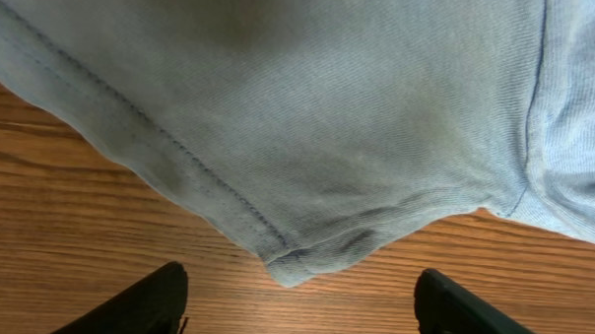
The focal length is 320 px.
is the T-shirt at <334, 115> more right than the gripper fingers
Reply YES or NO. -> YES
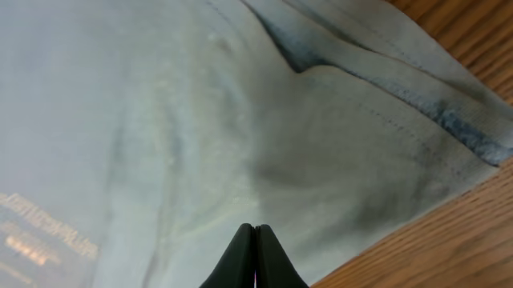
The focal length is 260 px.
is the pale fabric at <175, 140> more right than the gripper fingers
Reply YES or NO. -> NO
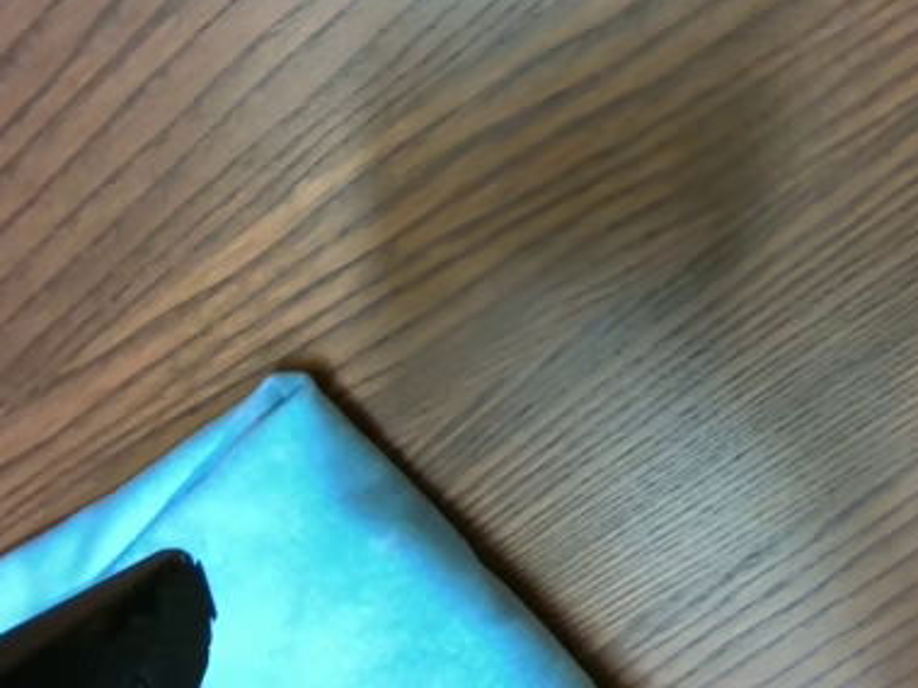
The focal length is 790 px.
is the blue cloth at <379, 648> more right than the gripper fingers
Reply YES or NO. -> NO
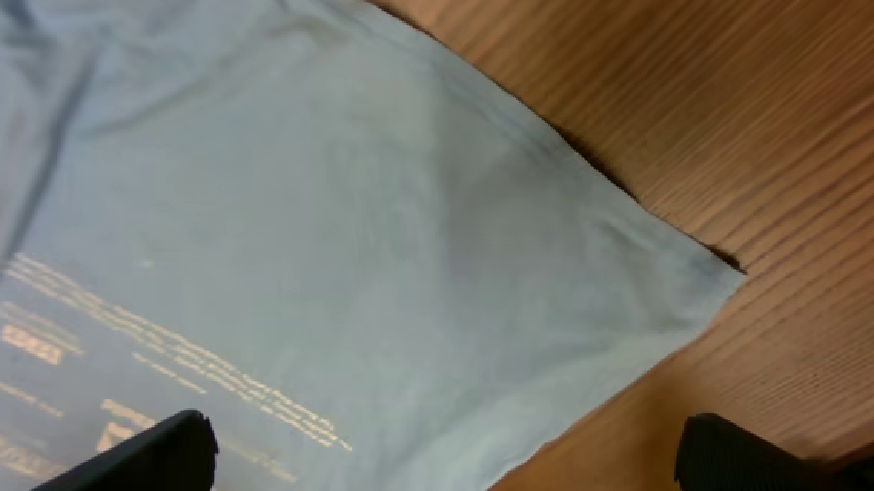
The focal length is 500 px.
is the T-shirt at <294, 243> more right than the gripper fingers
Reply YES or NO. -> NO
